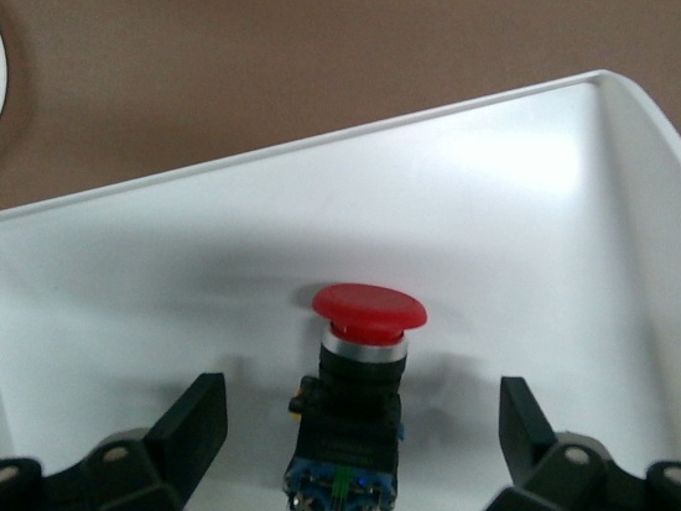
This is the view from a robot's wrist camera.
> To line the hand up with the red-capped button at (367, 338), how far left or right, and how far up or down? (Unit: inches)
0.0 inches left, then 0.7 inches up
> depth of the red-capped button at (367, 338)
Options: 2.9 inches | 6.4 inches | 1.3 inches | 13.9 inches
6.4 inches
